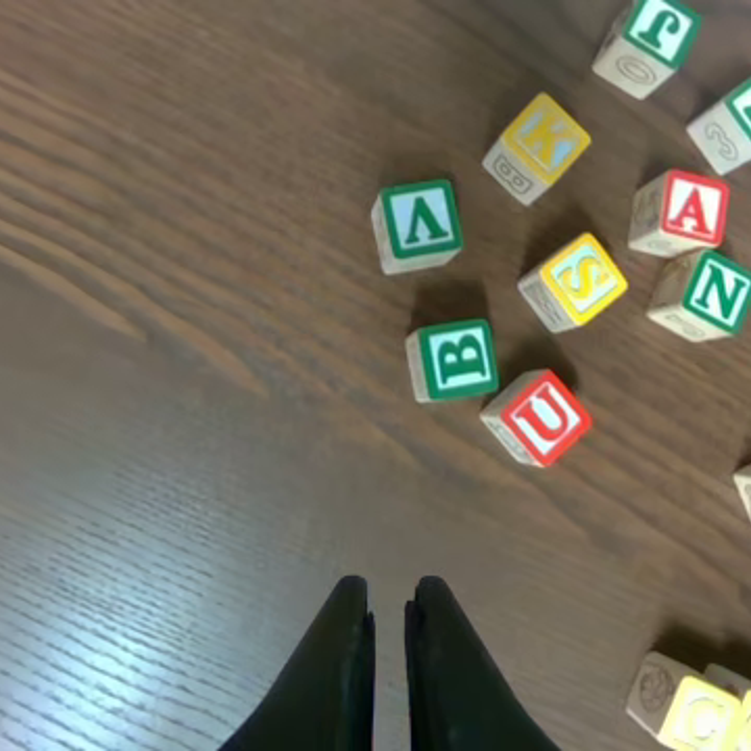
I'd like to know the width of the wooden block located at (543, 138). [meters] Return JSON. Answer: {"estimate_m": 0.039}
